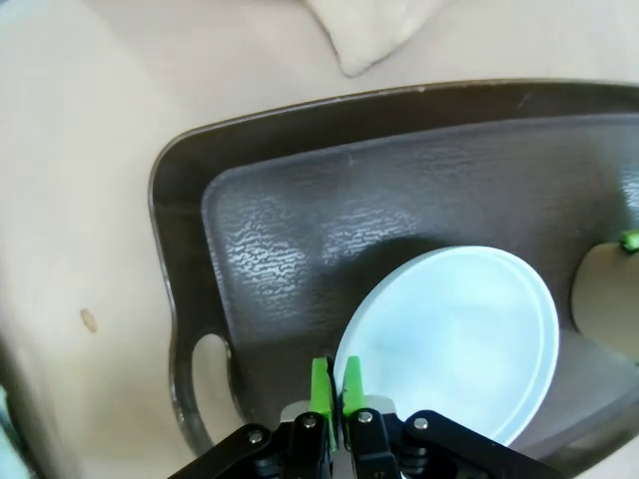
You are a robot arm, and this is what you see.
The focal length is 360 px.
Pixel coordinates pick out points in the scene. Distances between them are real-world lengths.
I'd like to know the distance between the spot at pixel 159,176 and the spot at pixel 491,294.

About 16.8cm.

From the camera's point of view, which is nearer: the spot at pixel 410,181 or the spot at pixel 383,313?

The spot at pixel 383,313.

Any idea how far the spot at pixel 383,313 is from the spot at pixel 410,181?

About 7.9cm.

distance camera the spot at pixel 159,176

About 16.7cm.

